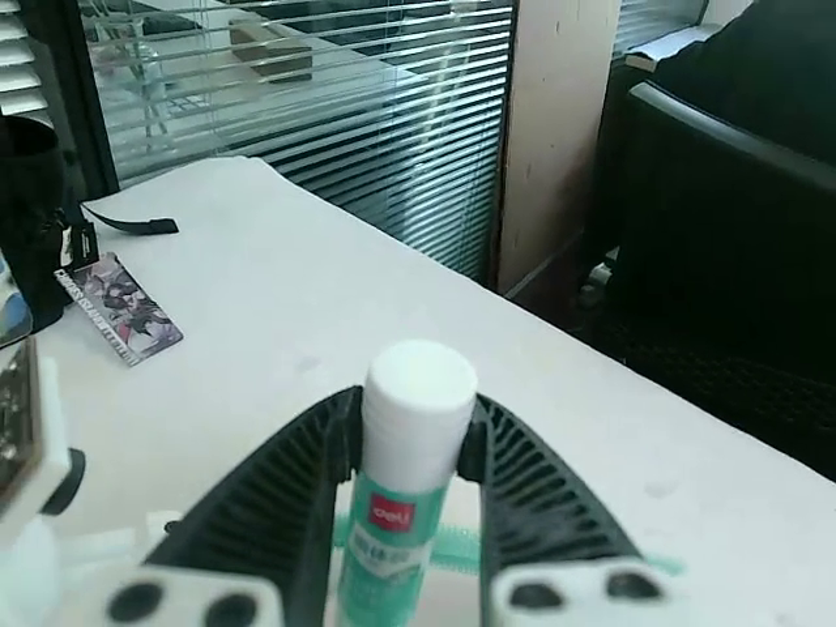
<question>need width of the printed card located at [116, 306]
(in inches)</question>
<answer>Around 1.7 inches, I'd say.</answer>
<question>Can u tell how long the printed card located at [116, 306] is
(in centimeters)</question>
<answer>close to 7.7 centimeters</answer>
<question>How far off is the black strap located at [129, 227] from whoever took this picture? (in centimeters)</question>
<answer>Roughly 53.7 centimeters from the viewpoint.</answer>
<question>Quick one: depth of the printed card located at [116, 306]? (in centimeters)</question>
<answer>That's 42.1 centimeters.</answer>
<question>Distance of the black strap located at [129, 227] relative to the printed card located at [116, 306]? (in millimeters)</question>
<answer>Roughly 143 millimeters.</answer>
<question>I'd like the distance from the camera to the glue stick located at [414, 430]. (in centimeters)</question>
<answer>Maybe 12.1 centimeters.</answer>
